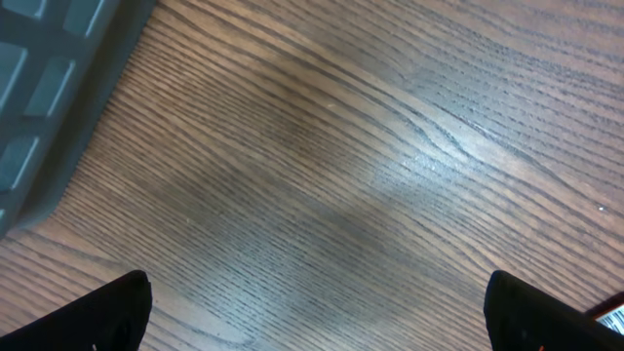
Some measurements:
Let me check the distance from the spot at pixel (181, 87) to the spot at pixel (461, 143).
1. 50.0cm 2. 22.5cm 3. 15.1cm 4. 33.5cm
3.
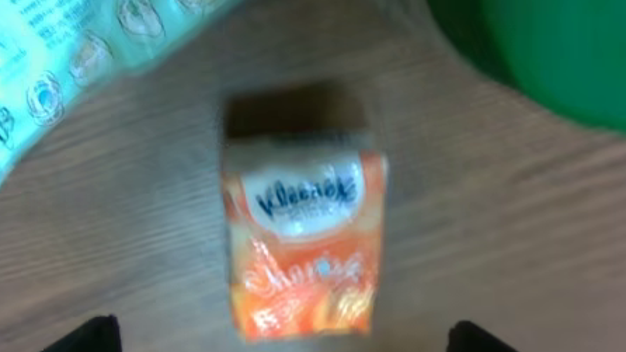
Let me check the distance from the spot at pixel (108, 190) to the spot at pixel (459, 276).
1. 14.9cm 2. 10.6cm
1.
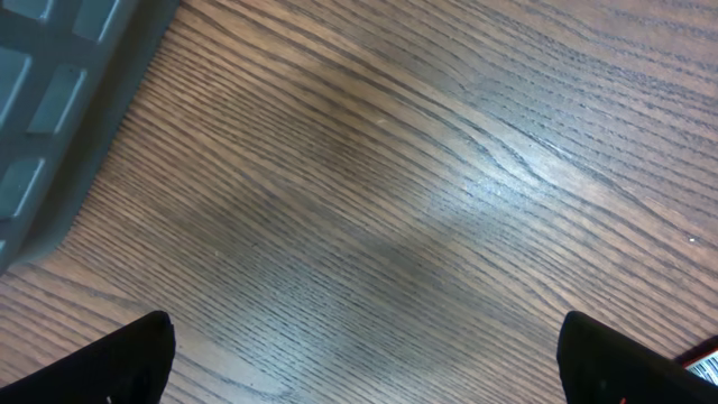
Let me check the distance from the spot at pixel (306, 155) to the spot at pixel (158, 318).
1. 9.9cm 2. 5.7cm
1.
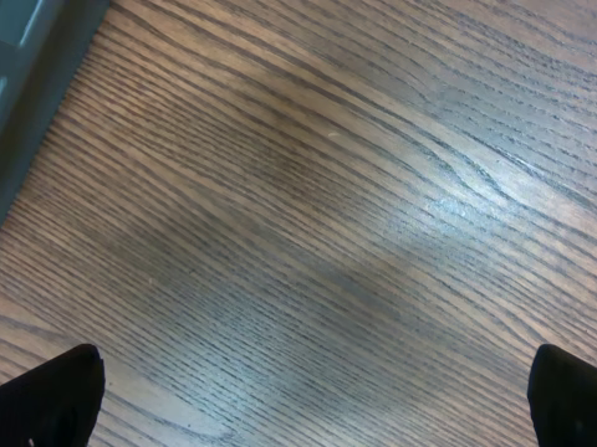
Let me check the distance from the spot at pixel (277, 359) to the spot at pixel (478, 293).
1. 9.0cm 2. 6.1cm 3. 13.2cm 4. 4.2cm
1.
